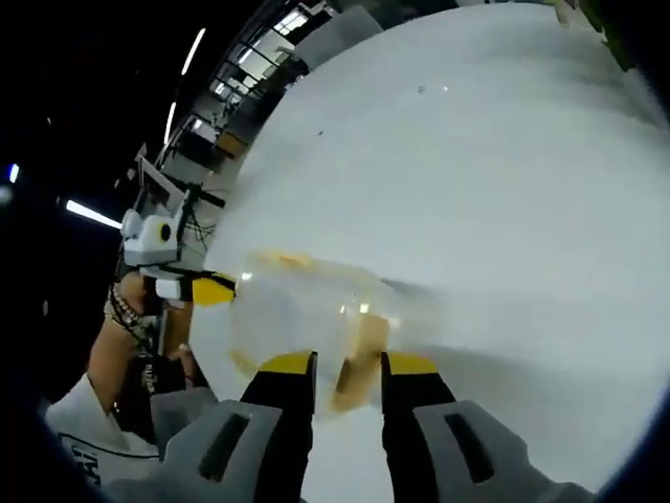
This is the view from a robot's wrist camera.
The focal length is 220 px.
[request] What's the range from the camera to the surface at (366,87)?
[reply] 0.356 metres.
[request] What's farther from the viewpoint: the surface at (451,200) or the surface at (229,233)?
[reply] The surface at (229,233).
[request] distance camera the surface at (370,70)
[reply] 0.384 metres.
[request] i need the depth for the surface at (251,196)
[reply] 0.518 metres.
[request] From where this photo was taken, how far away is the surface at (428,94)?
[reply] 0.240 metres.
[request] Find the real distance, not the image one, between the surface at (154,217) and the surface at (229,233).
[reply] 0.351 metres.
